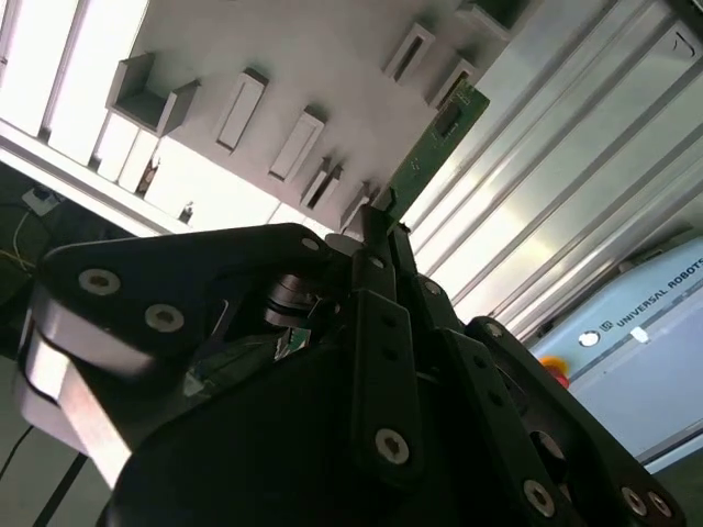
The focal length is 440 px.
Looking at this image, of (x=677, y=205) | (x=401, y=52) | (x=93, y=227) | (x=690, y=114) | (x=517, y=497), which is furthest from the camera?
(x=93, y=227)

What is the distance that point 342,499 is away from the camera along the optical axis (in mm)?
62

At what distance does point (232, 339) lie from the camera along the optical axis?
104 mm

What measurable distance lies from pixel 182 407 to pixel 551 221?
1.132 ft

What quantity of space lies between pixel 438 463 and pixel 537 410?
42 mm

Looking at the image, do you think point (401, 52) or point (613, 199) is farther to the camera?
point (613, 199)

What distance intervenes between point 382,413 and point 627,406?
455 mm

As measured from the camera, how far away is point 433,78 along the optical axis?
294 millimetres

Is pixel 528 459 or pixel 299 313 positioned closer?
pixel 528 459

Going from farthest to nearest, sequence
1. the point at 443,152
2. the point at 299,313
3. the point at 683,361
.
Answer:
the point at 683,361
the point at 443,152
the point at 299,313

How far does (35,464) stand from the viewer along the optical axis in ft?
4.685

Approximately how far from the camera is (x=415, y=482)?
0.203 feet

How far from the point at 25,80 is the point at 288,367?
355 millimetres

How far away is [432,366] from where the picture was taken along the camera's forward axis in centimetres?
10.3

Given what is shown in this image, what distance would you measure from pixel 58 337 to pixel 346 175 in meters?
0.277

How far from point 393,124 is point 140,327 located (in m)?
0.272

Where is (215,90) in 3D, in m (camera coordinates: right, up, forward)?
(-0.094, 0.119, 0.304)

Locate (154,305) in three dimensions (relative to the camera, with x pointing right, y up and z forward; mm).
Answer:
(-34, -8, 76)

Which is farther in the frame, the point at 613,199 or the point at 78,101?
the point at 613,199

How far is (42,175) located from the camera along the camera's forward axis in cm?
34.9

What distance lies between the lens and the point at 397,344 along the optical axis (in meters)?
0.090

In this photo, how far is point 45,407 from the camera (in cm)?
8.1

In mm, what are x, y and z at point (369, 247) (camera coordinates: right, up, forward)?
(6, 4, 132)
